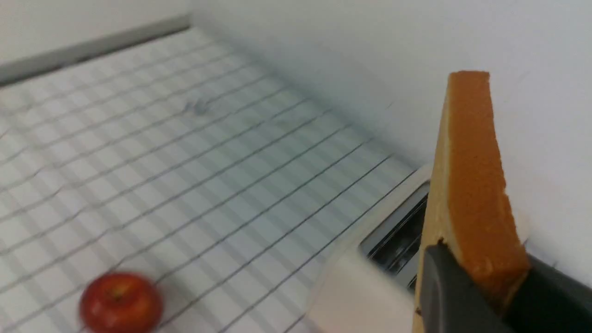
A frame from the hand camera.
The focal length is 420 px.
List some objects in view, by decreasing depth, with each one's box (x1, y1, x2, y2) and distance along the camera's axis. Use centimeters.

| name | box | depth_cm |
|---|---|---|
| red tomato | [79, 272, 163, 333] | 40.9 |
| white toaster | [307, 165, 432, 333] | 36.0 |

